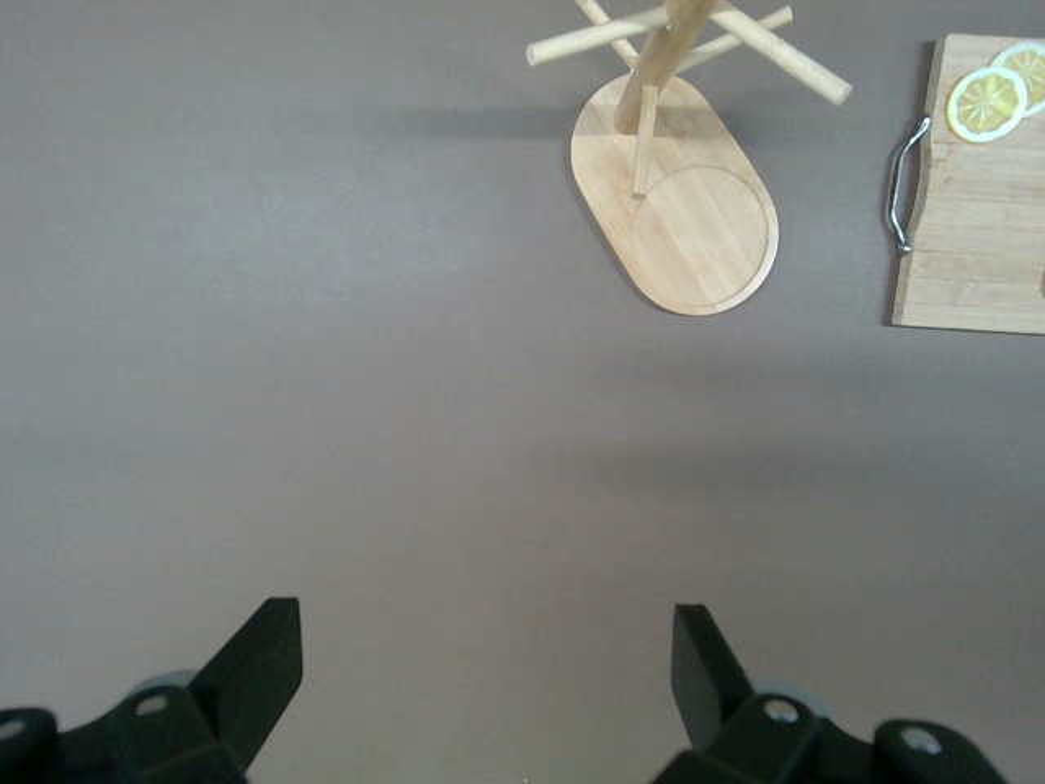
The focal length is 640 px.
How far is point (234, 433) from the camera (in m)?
0.600
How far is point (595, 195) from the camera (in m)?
0.551
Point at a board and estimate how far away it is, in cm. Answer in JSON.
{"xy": [694, 244], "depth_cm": 55.6}
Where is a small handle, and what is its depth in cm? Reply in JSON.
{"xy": [926, 121], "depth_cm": 53.1}
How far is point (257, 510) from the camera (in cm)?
61.2
